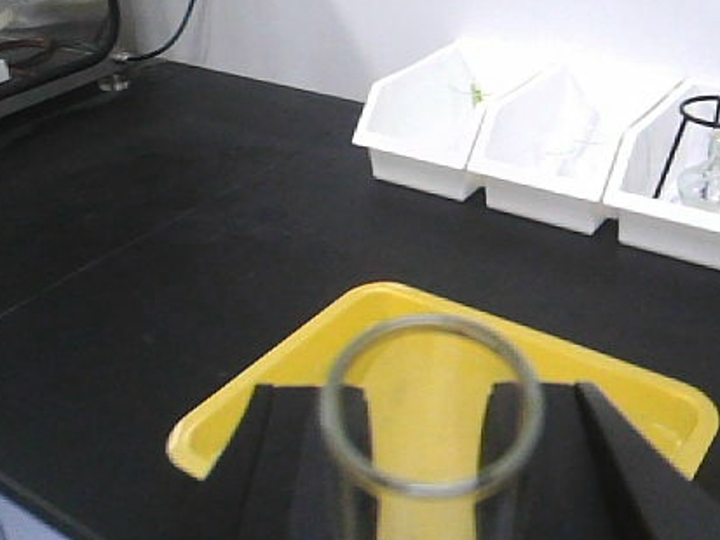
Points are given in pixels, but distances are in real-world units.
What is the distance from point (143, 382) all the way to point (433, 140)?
528 mm

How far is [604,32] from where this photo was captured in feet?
3.30

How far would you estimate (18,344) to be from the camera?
80.8 cm

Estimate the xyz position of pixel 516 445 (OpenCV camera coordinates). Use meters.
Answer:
(0.017, 0.019, 0.095)

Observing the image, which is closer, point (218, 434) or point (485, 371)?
point (485, 371)

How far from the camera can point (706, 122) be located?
821 millimetres

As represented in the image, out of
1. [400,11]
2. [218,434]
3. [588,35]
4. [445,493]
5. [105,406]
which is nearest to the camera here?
[445,493]

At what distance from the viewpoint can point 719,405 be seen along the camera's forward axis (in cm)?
66.7

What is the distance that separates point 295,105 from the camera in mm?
1291

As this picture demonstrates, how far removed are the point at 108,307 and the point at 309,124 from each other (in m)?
0.47

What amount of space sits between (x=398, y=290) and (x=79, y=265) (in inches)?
13.96

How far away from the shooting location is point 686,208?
80.9 centimetres

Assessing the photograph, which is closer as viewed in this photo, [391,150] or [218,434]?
[218,434]

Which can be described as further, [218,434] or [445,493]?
[218,434]

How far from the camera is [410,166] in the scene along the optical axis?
1.00 metres

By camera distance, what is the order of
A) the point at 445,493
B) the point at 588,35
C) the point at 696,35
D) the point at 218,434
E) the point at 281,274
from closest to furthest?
the point at 445,493
the point at 218,434
the point at 281,274
the point at 696,35
the point at 588,35

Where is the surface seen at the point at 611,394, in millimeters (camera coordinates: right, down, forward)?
(195, 97, 668)

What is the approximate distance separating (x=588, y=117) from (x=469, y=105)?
163 mm

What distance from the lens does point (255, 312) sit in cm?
82.3

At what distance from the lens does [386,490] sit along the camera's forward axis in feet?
0.29

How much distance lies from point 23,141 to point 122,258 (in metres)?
0.41

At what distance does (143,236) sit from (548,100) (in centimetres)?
49.4

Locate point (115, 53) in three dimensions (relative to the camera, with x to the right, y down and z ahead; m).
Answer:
(-0.377, -0.338, 1.357)
